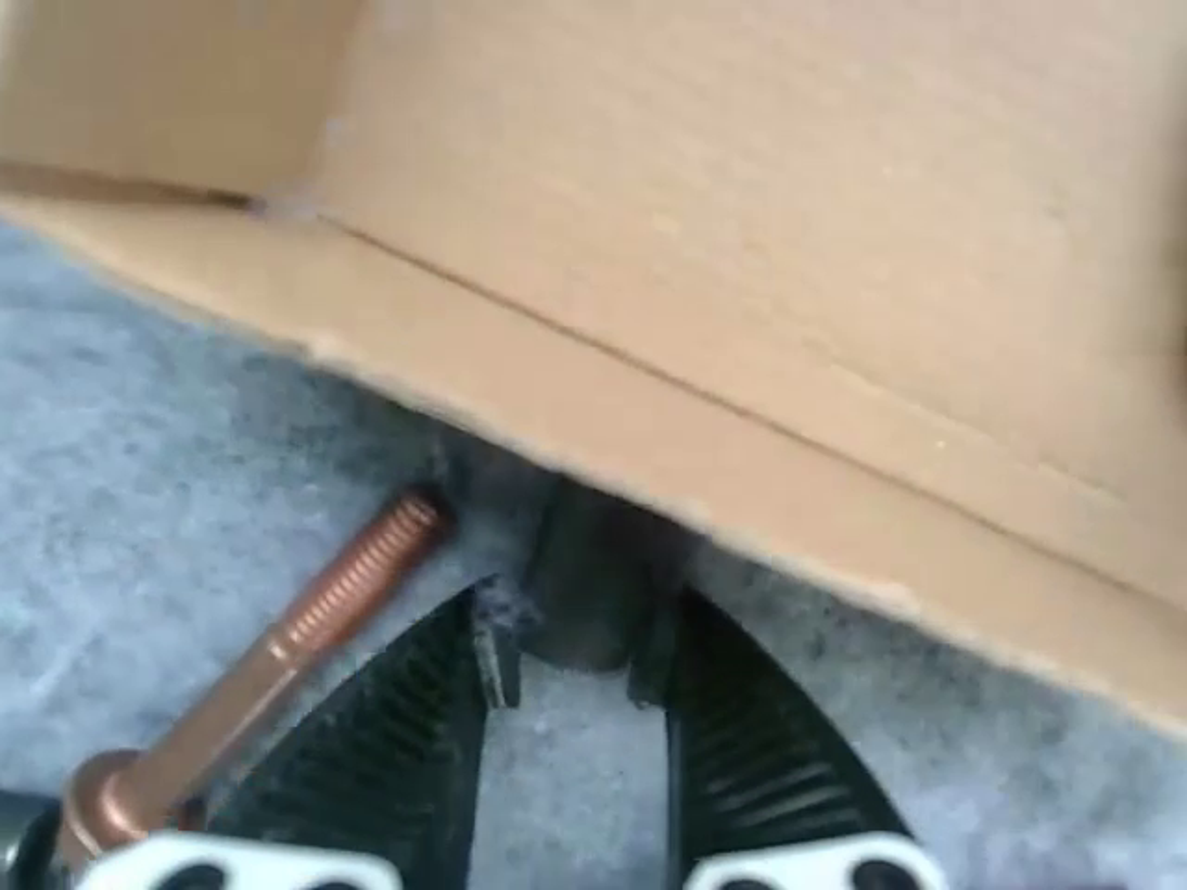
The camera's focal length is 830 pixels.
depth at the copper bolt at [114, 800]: 110 mm
